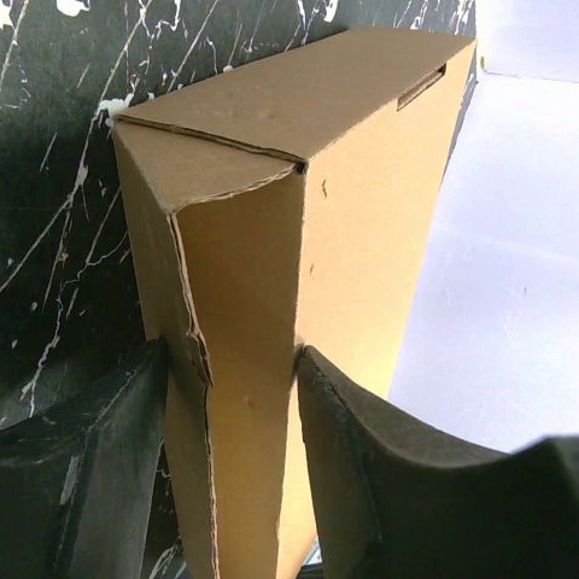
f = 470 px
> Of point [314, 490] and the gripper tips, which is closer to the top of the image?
The gripper tips
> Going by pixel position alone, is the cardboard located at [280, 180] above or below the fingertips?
Above
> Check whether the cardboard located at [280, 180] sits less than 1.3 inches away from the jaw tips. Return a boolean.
False
